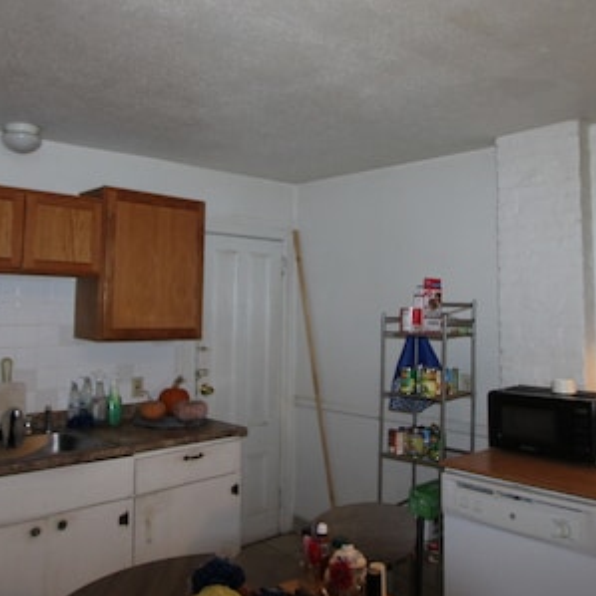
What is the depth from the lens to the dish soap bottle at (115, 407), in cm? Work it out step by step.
Opposite edges: (114, 383), (114, 426)
True span across the line of sight ≈ 23.0 cm
Span in the image = 426 - 383 = 43 px
Focal length ≈ 610 px
Distance = focal length · true span / span in the image = 610 · 23.0 / 43 = 326.3 cm
